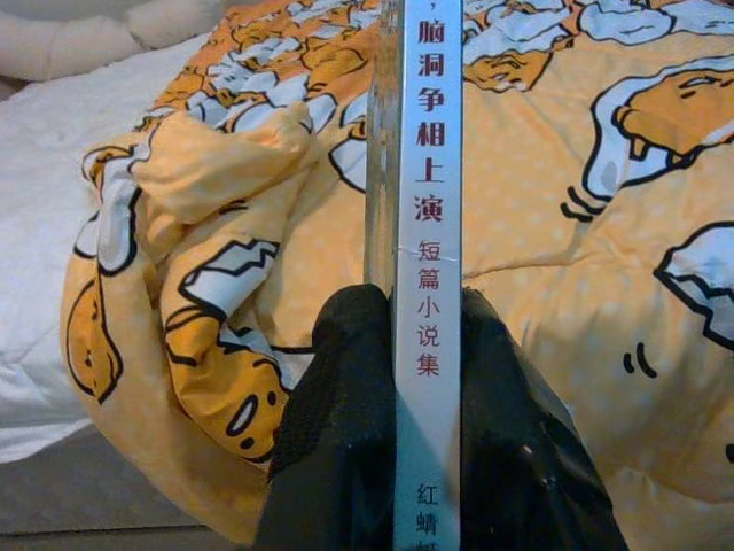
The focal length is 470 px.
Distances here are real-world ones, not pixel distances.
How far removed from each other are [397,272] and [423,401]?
0.019 metres

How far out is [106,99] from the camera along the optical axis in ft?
3.537

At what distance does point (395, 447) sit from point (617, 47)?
657mm

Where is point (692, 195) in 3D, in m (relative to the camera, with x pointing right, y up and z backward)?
(0.253, 0.065, -0.370)

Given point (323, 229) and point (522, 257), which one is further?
point (323, 229)

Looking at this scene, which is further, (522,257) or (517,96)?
(517,96)

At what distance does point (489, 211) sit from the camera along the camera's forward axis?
1.389ft

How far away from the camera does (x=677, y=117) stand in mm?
432

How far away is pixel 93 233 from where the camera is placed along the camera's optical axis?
507mm

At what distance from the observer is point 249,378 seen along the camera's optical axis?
1.163 ft

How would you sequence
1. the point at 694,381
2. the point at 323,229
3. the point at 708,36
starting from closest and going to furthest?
1. the point at 694,381
2. the point at 323,229
3. the point at 708,36

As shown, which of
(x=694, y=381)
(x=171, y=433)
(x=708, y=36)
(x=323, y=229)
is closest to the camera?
(x=694, y=381)

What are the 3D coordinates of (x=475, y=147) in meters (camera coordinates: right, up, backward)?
(0.109, 0.137, -0.493)

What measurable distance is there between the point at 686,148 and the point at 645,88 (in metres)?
0.110

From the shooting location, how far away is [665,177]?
1.274 ft

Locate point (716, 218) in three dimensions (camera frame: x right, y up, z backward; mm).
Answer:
(257, 45, -349)

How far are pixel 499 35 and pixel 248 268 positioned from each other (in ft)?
1.777

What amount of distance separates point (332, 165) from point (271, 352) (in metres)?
0.237

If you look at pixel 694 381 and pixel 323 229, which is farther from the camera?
pixel 323 229

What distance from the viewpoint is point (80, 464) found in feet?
1.724

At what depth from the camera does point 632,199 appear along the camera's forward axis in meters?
0.386

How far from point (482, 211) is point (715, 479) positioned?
0.917 ft

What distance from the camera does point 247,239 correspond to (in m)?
0.424
